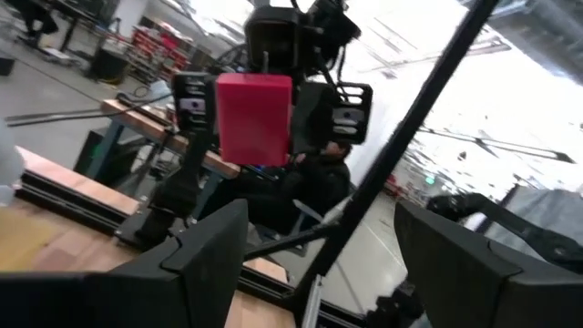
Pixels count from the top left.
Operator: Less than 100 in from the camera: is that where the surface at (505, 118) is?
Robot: no
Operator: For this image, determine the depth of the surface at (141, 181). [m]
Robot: The surface at (141, 181) sits about 2.519 m away.
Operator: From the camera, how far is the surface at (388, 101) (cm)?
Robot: Looks like 439.1 cm.
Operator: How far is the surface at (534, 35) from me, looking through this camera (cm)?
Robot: Around 218.2 cm.
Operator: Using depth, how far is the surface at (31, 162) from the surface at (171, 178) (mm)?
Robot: Straight line: 369 mm.
